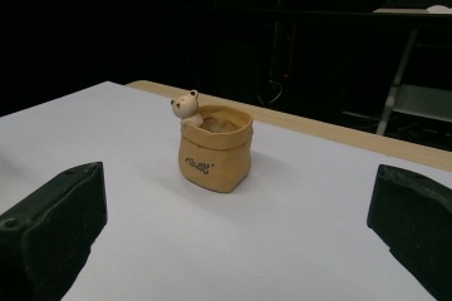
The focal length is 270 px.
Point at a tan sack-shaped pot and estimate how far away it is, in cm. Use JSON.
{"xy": [215, 151], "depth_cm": 27.7}
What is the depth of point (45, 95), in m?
0.879
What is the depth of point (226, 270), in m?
0.224
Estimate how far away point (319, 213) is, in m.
0.271
